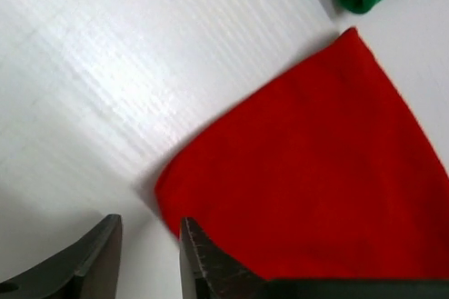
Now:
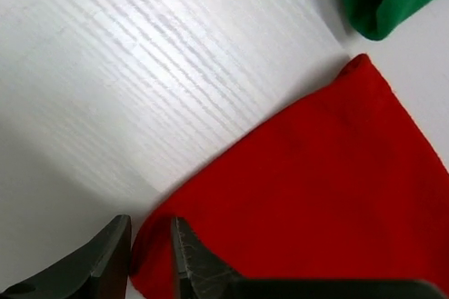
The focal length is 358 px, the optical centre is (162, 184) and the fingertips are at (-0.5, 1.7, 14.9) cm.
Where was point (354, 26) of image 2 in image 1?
[344, 5]
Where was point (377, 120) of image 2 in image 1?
[366, 80]
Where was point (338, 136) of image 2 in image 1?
[335, 94]
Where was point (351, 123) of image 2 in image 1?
[345, 83]
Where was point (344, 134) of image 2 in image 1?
[339, 92]
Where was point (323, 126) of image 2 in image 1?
[322, 85]
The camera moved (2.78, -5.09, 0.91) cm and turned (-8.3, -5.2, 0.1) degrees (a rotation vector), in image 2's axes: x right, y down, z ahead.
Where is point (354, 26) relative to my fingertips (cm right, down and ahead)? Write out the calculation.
In image 1: (344, 5)
Lens distortion: small
Corrected for the turn = (344, 5) rotated by (8.3, 5.2, -0.1) degrees = (406, -79)
Disparity in y = -79 - 26 = -105 px
Pixels from centre = -79 - 184 = -263 px
Depth = (focal length * move down - pixels from centre * move ahead) / disparity = (358 * (-5.09) - (-263) * 0.91) / (-105) = (-1822.22 - (-239.33)) / (-105) = -1582.89 / (-105) = 15.1 cm
Right of the camera: about 8.3 cm
Down from the camera: about -6.7 cm
From the fingertips = (right, down, depth) - fingertips = (8.3, -6.7, 15.1) - (-0.5, 1.7, 14.9) = (8.8, -8.4, 0.2) cm
Between the fingers? no
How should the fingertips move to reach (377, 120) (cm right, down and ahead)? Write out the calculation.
In image 1: (366, 80)
Lens distortion: small
Corrected for the turn = (366, 80) rotated by (8.3, 5.2, -0.1) degrees = (425, 12)
Disparity in y = 12 - 120 = -108 px
Pixels from centre = 12 - 184 = -172 px
Depth = (focal length * move down - pixels from centre * move ahead) / disparity = (358 * (-5.09) - (-172) * 0.91) / (-108) = (-1822.22 - (-156.52)) / (-108) = -1665.7 / (-108) = 15.4 cm
Right of the camera: about 9.4 cm
Down from the camera: about -2.8 cm
From the fingertips = (right, down, depth) - fingertips = (9.4, -2.8, 15.4) - (-0.5, 1.7, 14.9) = (9.9, -4.5, 0.5) cm
Between the fingers? no
